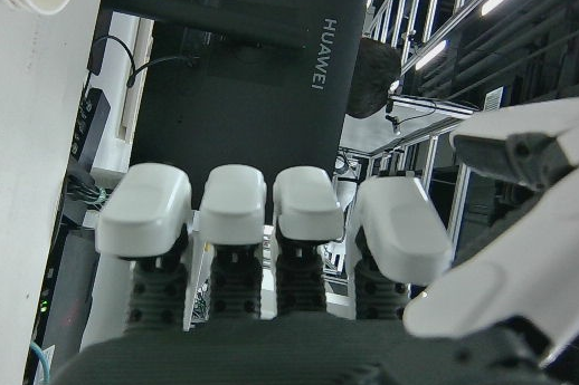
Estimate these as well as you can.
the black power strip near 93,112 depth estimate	86.1 cm.
